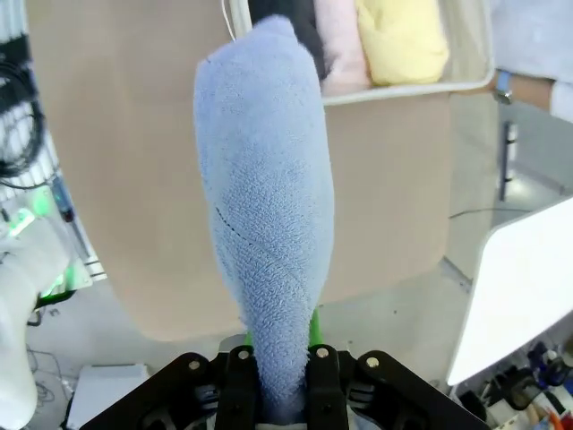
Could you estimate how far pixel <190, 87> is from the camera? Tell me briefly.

From where the picture was taken, pixel <190, 87> is about 377 mm away.

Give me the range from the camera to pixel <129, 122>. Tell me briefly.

Pixel <129, 122> lies at roughly 378 mm from the camera.

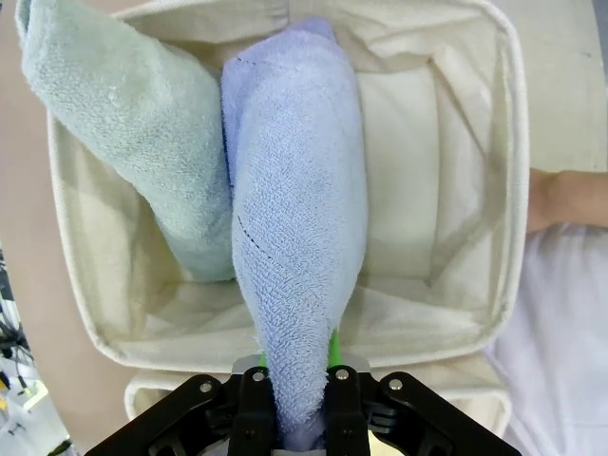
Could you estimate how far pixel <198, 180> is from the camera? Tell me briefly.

From where the picture was taken, pixel <198, 180> is about 194 mm away.

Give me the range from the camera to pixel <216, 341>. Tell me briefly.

Pixel <216, 341> lies at roughly 216 mm from the camera.

